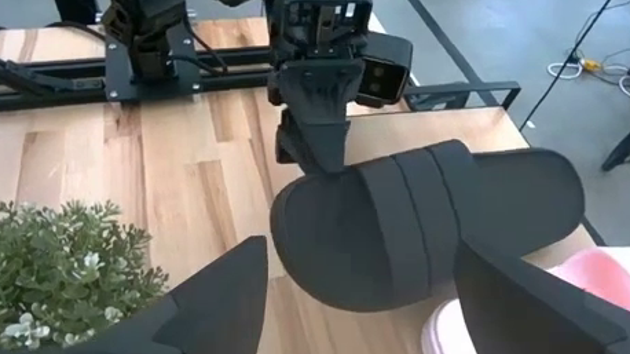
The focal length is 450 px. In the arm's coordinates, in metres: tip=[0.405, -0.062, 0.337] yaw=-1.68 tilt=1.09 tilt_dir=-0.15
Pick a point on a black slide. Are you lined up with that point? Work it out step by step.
Black slide: pixel (370, 221)
Going straight down, the gripper lands: below the image
Error right in the image ≈ 0.033 m
Error up in the image ≈ 0.118 m
Image right, in the arm's axes = (cos(yaw), sin(yaw)) = (cos(-1.68), sin(-1.68)) = (-0.109, -0.994)
Image up, in the arm's axes = (-sin(yaw), cos(yaw)) = (0.994, -0.109)
Move = error right · image right + error up · image up = 0.033 · (-0.109, -0.994) + 0.118 · (0.994, -0.109) = (0.114, -0.046) m
Target = tip + move = (0.405, -0.062) + (0.114, -0.046) = (0.519, -0.108) m
Length of the move = √(0.114² + (-0.046)²) = 0.123 m
Lined up (within 0.02 m)? 0.123 ≥ 0.02, so no
